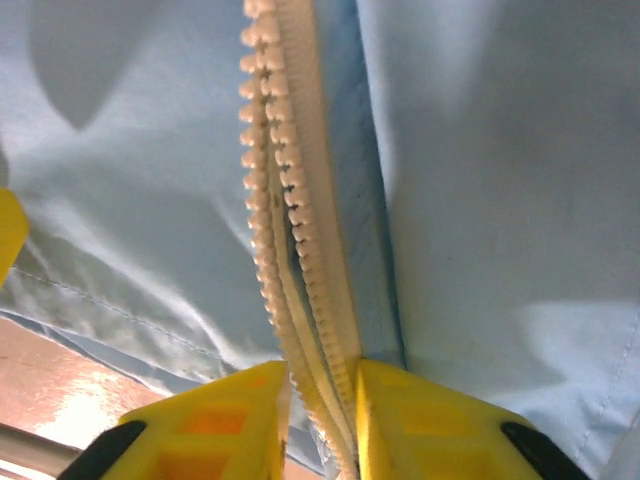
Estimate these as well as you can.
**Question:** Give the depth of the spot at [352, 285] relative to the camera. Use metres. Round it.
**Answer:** 0.09 metres

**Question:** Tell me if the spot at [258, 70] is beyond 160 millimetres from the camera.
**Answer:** No

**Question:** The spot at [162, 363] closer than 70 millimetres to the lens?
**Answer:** No

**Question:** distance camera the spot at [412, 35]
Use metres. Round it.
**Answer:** 0.07 metres

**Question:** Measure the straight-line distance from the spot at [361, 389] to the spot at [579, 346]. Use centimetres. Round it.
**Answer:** 5 centimetres

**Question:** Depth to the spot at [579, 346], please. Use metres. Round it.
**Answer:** 0.09 metres

